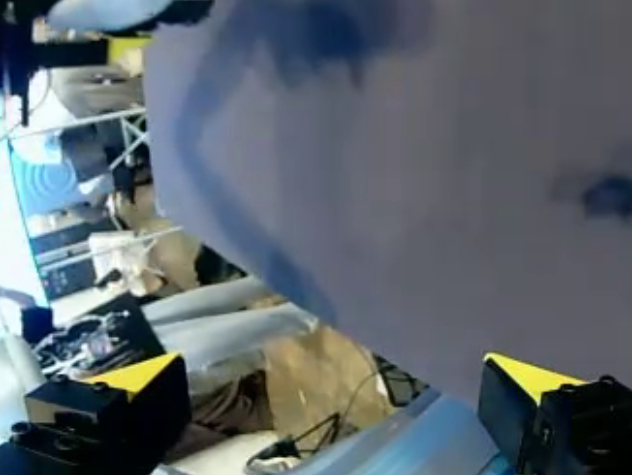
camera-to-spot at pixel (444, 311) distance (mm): 387
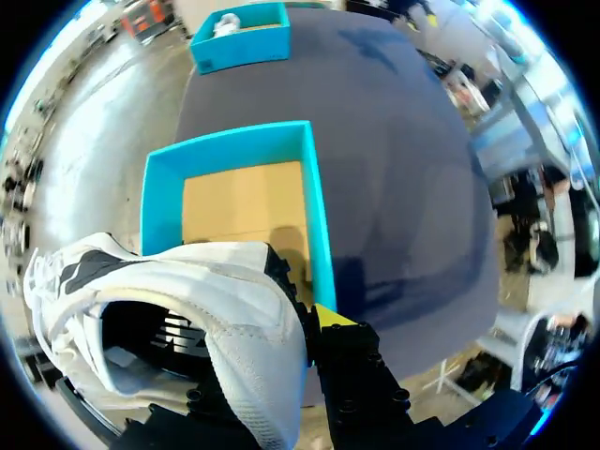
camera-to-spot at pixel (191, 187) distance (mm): 399
